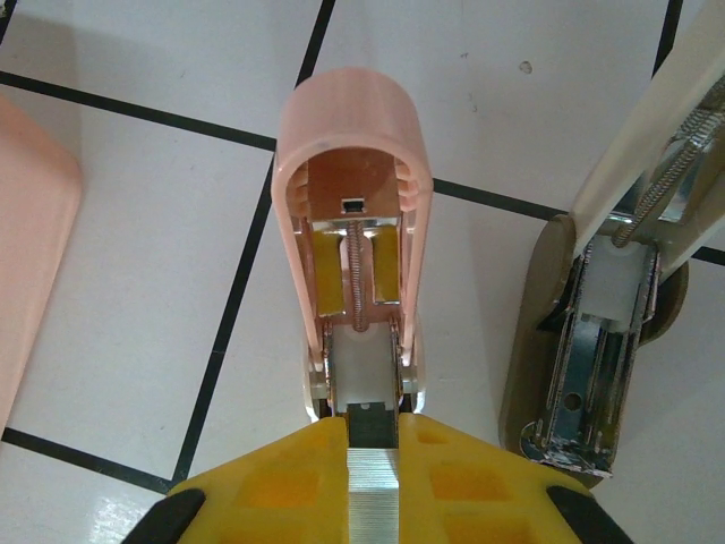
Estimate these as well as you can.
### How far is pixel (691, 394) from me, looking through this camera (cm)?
Approx. 12 centimeters

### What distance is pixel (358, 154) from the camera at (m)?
Approx. 0.07 meters

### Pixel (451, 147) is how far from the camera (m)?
Approx. 0.13 meters

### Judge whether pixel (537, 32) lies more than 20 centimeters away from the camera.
No

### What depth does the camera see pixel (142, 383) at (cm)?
Approx. 12 centimeters

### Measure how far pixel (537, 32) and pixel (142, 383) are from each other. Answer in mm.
Approx. 153 millimeters

